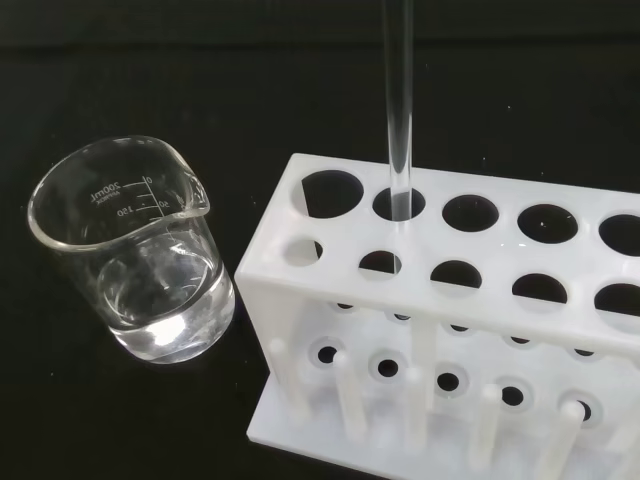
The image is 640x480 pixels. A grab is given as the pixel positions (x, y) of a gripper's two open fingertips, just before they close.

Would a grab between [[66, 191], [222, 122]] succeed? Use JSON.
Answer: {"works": false, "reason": "slips"}

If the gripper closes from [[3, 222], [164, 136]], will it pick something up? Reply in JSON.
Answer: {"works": false, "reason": "misses"}

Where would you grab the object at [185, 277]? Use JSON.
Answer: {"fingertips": [[36, 281], [220, 188]]}

